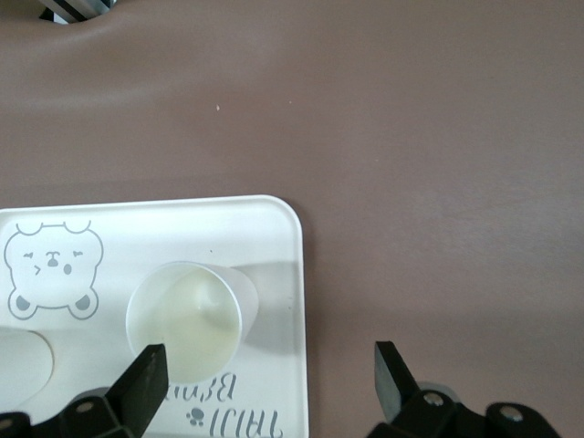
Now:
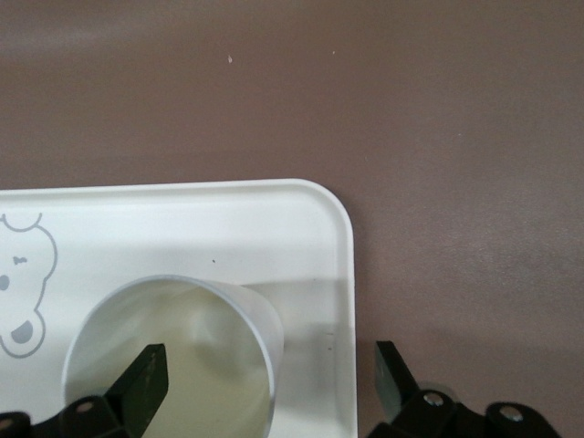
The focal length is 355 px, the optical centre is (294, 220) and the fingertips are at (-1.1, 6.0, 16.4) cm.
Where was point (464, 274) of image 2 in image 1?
[379, 256]
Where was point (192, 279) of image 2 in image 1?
[197, 264]
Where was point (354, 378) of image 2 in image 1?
[304, 326]
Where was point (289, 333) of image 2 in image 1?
[263, 297]
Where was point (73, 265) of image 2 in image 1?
[115, 255]
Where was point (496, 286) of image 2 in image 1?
[400, 264]
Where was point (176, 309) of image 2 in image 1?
[187, 284]
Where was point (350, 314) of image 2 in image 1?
[301, 284]
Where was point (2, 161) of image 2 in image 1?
[59, 184]
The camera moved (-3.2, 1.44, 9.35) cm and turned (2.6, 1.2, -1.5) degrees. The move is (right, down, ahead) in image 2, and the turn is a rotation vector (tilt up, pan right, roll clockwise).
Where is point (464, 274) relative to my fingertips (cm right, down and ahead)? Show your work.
Match in image 1: (379, 256)
Lens distortion: small
With the camera's turn undone = (379, 256) rotated by (-2.6, -1.2, 1.5) degrees = (370, 274)
Disparity in x = 370 - 464 = -94 px
Pixels from centre = 370 - 294 = 76 px
Depth = (focal length · move right - pixels from centre · move ahead) / disparity = (355 · (-3.2) - 76 · 9.35) / (-94) = (-1136 - 710.6) / (-94) = -1846.6 / (-94) = 19.6 cm
Right of the camera ≈ 9.6 cm
Down from the camera ≈ 3.0 cm
From the fingertips = (right, down, depth) - fingertips = (9.6, 3.0, 19.6) - (-1.1, 6.0, 16.4) = (10.7, -3.0, 3.2) cm
Is that point where the fingertips would close? no
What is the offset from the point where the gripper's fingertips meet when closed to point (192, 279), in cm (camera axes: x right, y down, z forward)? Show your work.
Match in image 1: (197, 264)
Lens distortion: small
With the camera's turn undone = (197, 264) rotated by (-2.6, -1.2, 1.5) degrees = (187, 278)
Disparity in x = 187 - 192 = -5 px, too small to triangulate
Estimated depth ≈ 17.9 cm
Right of the camera = (x - centre x) · depth / focal length = (192 - 294) · 17.9 / 355 = -5.1 cm
Down from the camera = (y - centre y) · depth / focal length = (279 - 220) · 17.9 / 355 = 3.0 cm
From the fingertips = (right, down, depth) - fingertips = (-5.1, 3.0, 17.9) - (-1.1, 6.0, 16.4) = (-4.0, -3.0, 1.5) cm
Is that point where the fingertips would close? no
